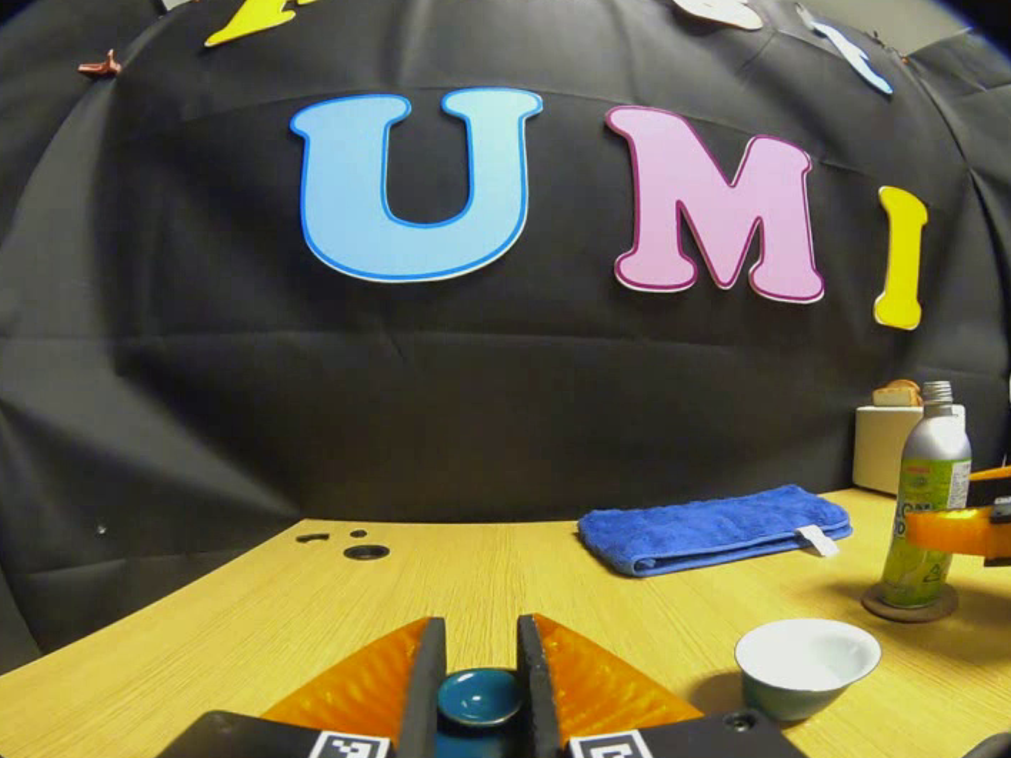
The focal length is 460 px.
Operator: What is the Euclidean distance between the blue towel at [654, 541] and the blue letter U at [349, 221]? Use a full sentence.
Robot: The estimated distance from the blue letter U at [349, 221] to the blue towel at [654, 541] is 55.6 cm.
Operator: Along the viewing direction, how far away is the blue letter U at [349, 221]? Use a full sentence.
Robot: The distance from the camera to the blue letter U at [349, 221] is 50.4 cm.
